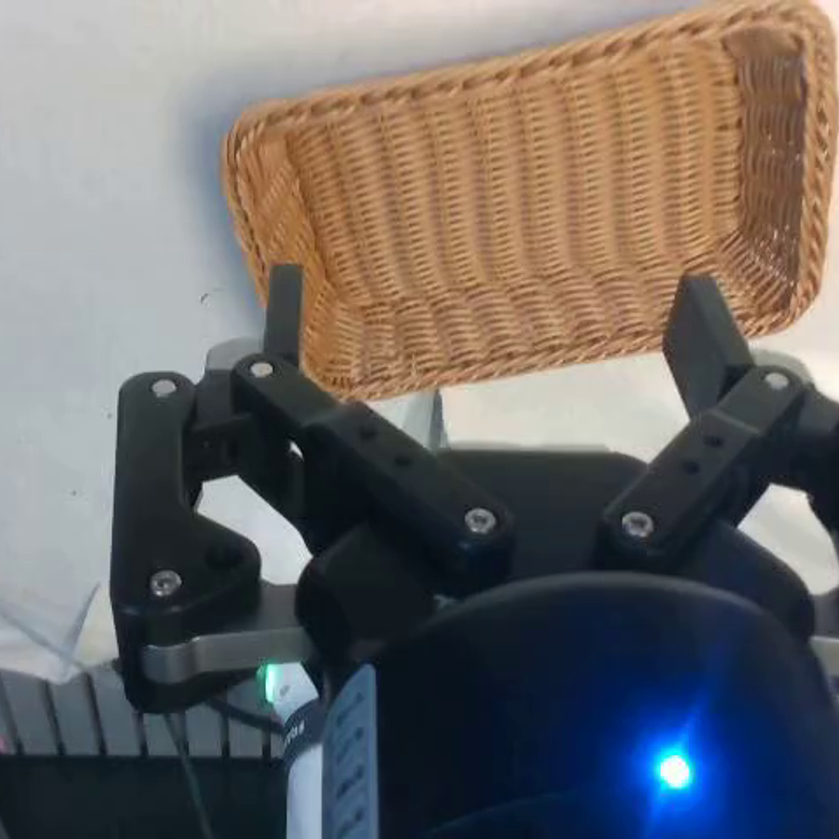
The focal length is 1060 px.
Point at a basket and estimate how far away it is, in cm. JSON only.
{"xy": [499, 217], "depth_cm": 60.1}
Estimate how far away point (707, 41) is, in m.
0.535
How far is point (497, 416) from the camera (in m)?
0.726
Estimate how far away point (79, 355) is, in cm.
69.2
